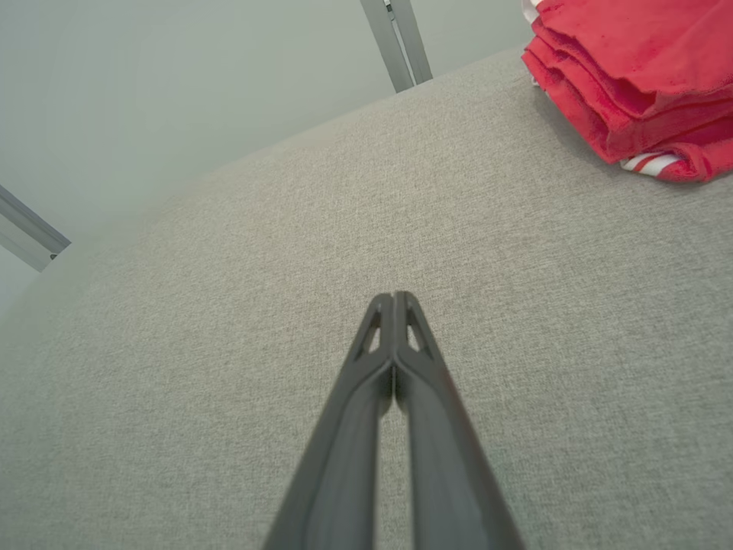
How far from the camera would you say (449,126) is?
30.4 centimetres

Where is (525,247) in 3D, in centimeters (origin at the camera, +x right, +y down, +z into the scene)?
(8.5, -1.5, 19.8)

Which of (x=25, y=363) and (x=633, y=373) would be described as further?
(x=25, y=363)

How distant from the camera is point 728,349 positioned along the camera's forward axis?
5.36 inches

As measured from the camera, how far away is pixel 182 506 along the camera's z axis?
20.3 cm

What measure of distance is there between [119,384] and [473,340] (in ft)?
0.836

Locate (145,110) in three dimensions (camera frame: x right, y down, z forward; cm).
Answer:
(-45.1, -33.6, 77.3)

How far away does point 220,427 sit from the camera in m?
0.216

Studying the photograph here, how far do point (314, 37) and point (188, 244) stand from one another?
49.4 cm

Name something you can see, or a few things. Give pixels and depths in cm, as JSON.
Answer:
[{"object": "garment", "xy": [656, 61], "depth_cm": 17.5}]

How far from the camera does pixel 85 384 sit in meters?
0.297

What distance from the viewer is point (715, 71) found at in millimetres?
161

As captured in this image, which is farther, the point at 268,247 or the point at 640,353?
the point at 268,247

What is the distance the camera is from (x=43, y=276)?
55.1 centimetres

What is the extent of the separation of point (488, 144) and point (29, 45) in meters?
0.896

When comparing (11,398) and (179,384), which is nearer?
(179,384)

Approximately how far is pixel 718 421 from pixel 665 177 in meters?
0.119

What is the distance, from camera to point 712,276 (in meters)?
0.152
